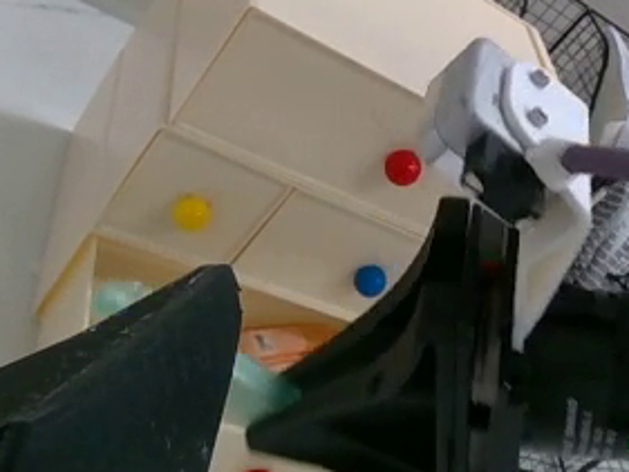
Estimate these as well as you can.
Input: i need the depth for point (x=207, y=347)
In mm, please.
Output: 141 millimeters.
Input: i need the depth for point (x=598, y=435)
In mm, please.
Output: 268 millimeters.
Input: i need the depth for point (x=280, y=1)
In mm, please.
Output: 406 millimeters.
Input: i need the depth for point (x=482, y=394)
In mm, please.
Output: 255 millimeters.
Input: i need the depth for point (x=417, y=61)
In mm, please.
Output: 451 millimeters.
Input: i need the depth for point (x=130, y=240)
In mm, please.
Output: 483 millimeters.
